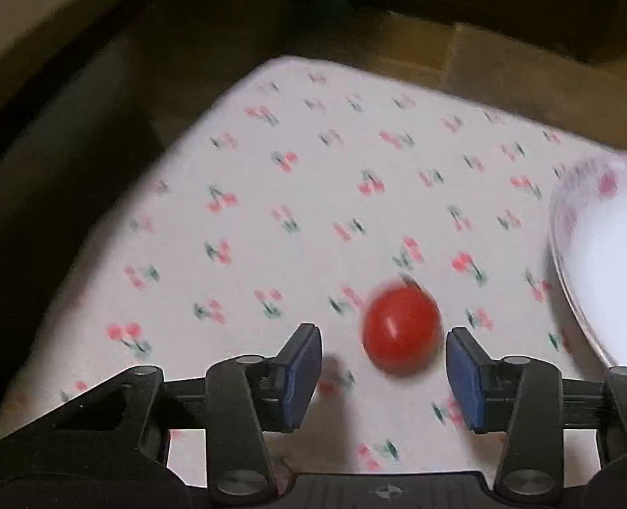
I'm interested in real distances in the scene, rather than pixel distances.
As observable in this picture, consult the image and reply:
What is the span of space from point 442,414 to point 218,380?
0.111m

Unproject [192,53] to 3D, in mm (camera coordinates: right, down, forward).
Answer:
(-93, -145, 330)

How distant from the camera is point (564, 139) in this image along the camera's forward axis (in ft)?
0.948

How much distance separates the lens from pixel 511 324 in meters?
0.206

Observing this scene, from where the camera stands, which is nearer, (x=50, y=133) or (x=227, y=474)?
(x=227, y=474)

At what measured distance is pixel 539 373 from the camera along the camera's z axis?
0.304 feet

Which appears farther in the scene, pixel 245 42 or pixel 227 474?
pixel 245 42

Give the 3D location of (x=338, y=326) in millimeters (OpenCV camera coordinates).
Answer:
(10, 30, 199)

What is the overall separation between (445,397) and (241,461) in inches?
5.18

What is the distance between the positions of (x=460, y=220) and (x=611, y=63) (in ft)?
3.377

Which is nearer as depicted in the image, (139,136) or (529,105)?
(139,136)

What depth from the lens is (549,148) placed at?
28.2cm

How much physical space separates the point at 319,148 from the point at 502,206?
0.348 feet

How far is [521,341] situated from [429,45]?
0.804 m

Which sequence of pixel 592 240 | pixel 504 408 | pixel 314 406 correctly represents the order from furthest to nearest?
pixel 592 240, pixel 314 406, pixel 504 408

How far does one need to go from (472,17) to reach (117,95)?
866mm

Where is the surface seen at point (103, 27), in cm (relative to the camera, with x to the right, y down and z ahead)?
(-11.7, -11.8, 22.4)

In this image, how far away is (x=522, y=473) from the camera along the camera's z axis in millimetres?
61

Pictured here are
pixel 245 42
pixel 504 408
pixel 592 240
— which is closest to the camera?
pixel 504 408

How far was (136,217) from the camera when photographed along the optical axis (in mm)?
225

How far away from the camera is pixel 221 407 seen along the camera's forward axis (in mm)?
88

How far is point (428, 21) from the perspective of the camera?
36.19 inches

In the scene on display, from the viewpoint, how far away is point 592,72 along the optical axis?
1.276 feet
